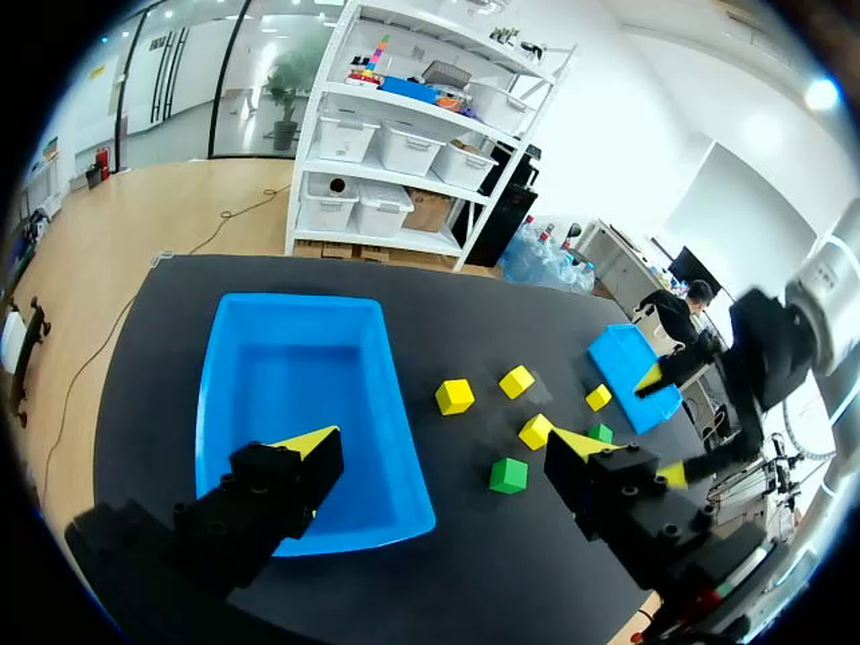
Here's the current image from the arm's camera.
front-most of the green cube at (x=508, y=477), the yellow cube at (x=454, y=397):
The green cube.
width of the yellow cube at (x=454, y=397) in scene:
40 mm.
